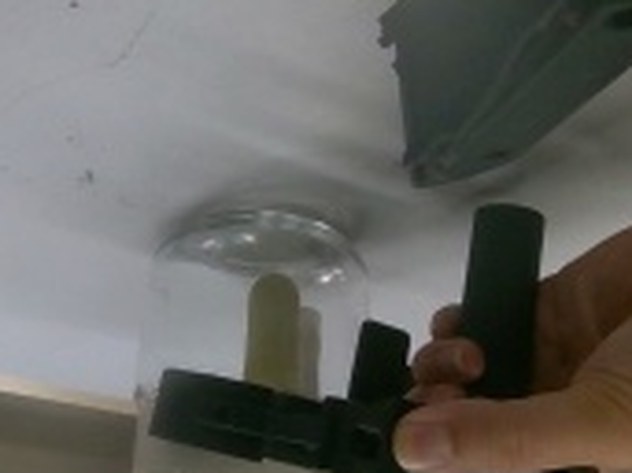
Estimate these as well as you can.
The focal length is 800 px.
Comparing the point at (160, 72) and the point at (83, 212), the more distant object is the point at (83, 212).
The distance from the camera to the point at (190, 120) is 24.9 centimeters.
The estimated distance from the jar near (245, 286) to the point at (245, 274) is 0.4 centimeters.
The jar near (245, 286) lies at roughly 27.7 centimeters from the camera.
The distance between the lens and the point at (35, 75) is 21.9 centimeters.
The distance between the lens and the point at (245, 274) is 27.9 centimeters.
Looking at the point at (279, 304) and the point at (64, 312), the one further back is the point at (64, 312).
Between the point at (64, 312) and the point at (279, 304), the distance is 15.3 centimeters.
